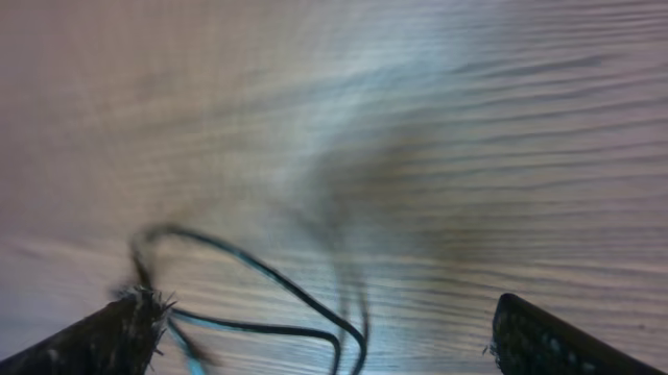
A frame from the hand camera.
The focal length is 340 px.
Question: Which is nearest the camera out of the surface at (33, 185) and the surface at (555, 247)? Tell me briefly.
Answer: The surface at (555, 247) sits closer.

Question: What distance is the surface at (331, 143) from the camera at? A rough figure will do. Tell me briefly.
Answer: Roughly 21 cm from the viewpoint.

Question: Depth to the surface at (663, 265), please. A rough figure will do. Tell me briefly.
Answer: 20 cm.

Question: Quick one: depth of the surface at (145, 174)? A rough figure will do. Tell me briefly.
Answer: Somewhere near 24 cm.

